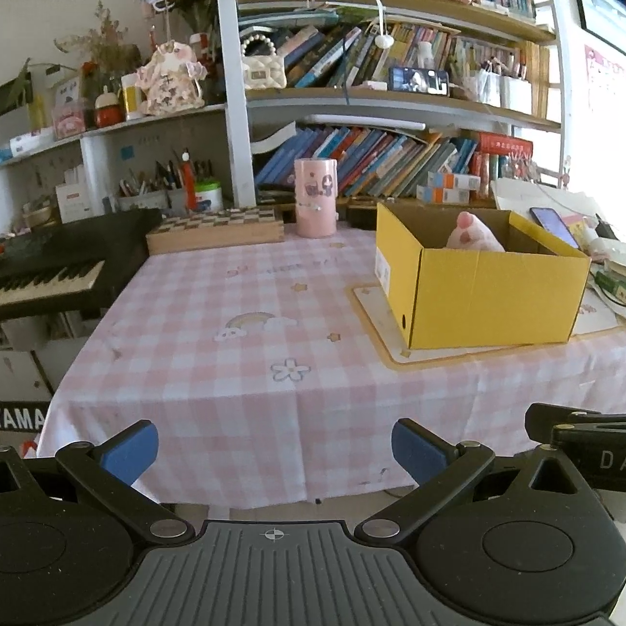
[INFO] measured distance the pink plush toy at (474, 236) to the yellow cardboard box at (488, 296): 9.7cm
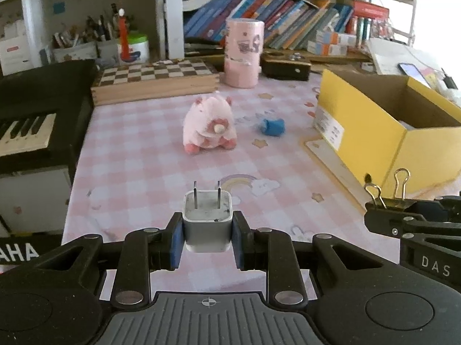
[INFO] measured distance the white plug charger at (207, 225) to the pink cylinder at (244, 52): 54.3cm
